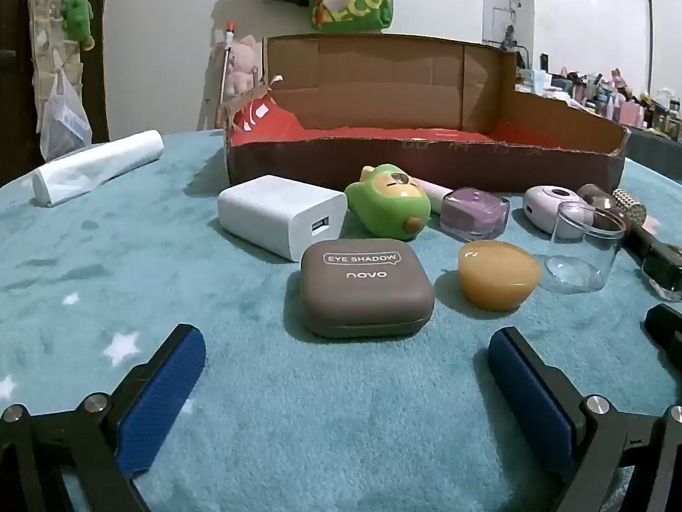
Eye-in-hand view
**Which way, left or right, should the robot turn its wrist to bring the white plastic roll at [73, 173] to the middle of the picture?
a. right
b. left**
b.

**To push the white charger at [281, 214] toward the green toy at [386, 199], should I put my hand on the right or left side of the white charger at [281, 214], as seen from the camera?
a. left
b. right**
a.

**For the white charger at [281, 214] and the white plastic roll at [73, 173] to be equally far from the camera by moving only the white charger at [281, 214], should the white charger at [281, 214] go away from the camera or toward the camera?
a. away from the camera
b. toward the camera**
a.

**Suppose a robot labels objects in order along a horizontal pass, and the green toy at [386, 199] gets a later label than the white plastic roll at [73, 173]. Did it start at the right or left?
a. right
b. left**
b.

**If the only one of the white charger at [281, 214] and the white plastic roll at [73, 173] left unmoved is the one nearest the lens, is the white plastic roll at [73, 173] left unmoved?
a. no
b. yes**
a.

